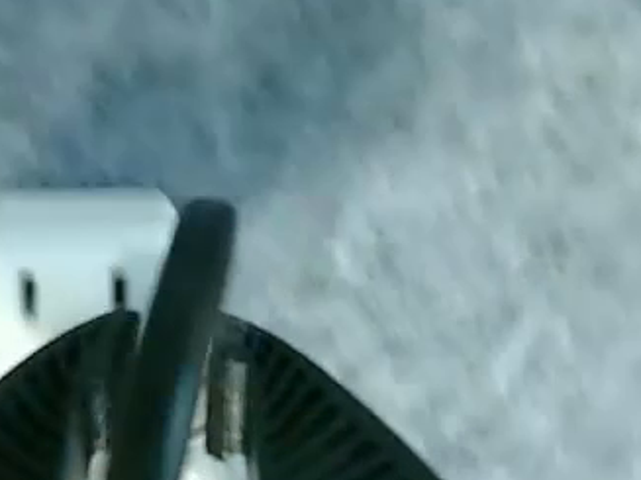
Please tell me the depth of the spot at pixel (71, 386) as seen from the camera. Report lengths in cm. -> 10.8
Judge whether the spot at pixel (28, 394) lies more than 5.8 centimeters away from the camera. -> yes
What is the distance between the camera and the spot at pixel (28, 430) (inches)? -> 3.9
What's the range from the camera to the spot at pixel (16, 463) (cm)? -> 9.5
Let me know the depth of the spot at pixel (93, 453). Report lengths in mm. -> 109
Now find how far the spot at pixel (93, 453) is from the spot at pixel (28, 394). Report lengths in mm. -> 12
